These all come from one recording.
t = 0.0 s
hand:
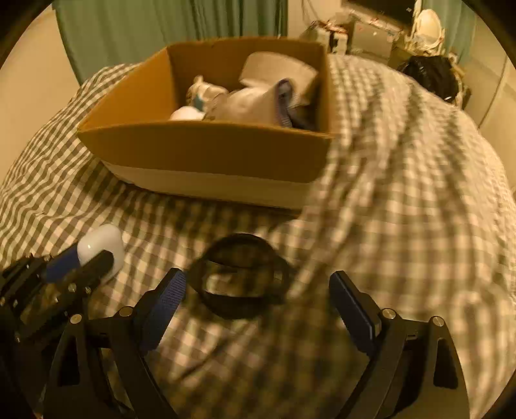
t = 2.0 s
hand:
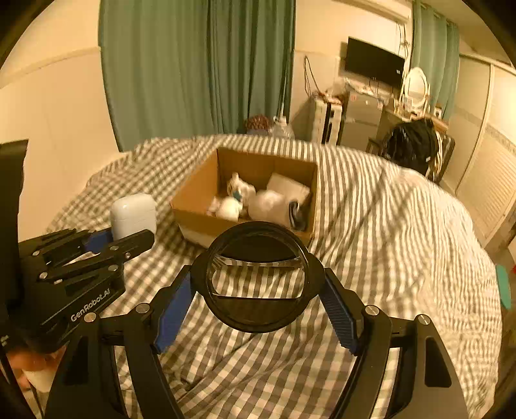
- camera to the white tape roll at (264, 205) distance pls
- about 0.376 m
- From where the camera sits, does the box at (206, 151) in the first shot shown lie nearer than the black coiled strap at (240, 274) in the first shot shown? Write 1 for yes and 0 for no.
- 1
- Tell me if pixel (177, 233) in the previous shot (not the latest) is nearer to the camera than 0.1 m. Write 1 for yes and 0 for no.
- 0
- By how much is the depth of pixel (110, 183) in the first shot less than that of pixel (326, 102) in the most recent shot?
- 1.392 m
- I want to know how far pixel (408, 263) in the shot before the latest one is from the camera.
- about 0.095 m
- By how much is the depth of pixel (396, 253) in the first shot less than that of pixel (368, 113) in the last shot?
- 1.480 m
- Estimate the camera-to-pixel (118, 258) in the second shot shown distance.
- about 0.116 m
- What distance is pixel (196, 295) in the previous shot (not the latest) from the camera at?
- about 0.157 m
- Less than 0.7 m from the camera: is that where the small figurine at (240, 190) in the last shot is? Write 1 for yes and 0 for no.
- 1
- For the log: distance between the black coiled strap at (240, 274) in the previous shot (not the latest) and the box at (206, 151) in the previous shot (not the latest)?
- about 0.109 m
